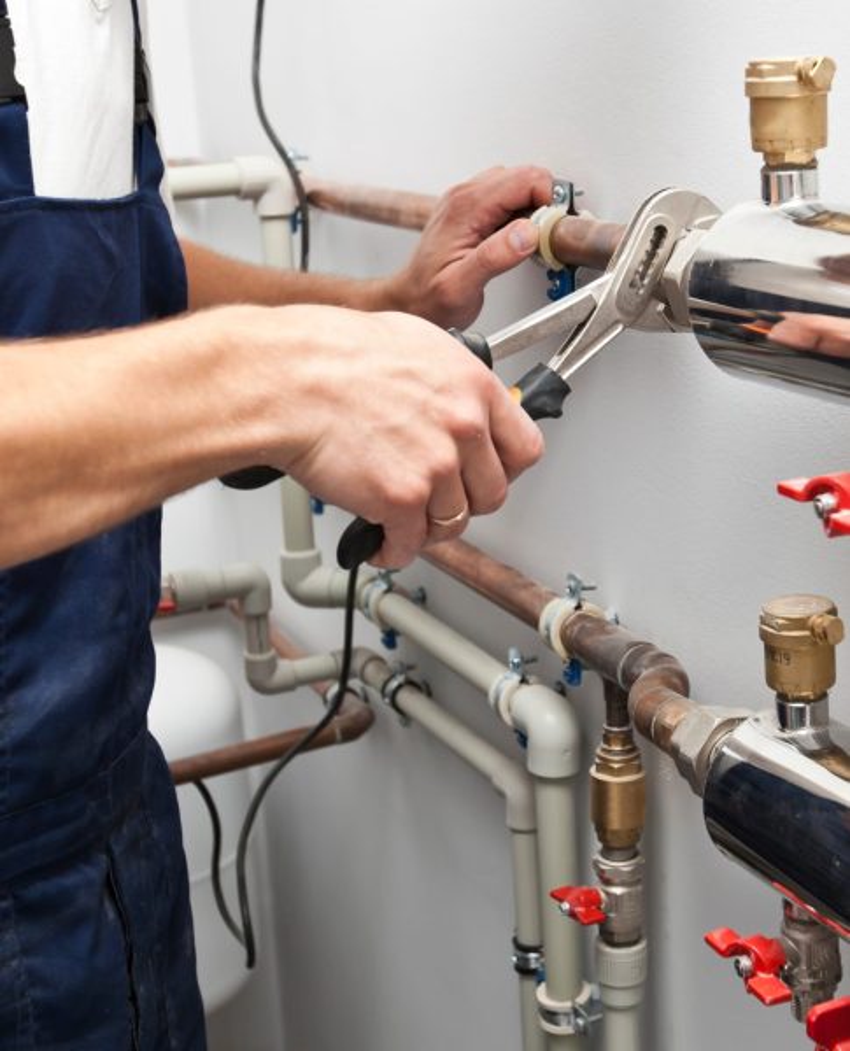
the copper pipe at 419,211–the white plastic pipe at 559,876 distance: 0.5 m
